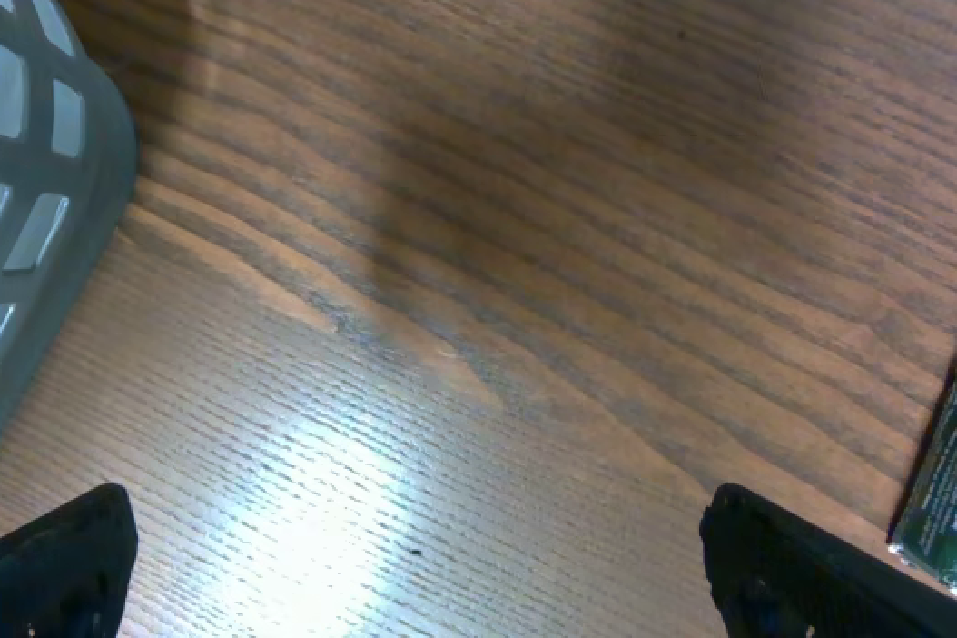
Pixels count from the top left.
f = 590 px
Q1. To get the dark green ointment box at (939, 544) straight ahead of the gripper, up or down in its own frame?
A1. Down

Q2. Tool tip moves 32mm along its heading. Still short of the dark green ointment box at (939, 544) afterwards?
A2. Yes

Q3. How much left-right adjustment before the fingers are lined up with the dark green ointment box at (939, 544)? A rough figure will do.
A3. 15cm right

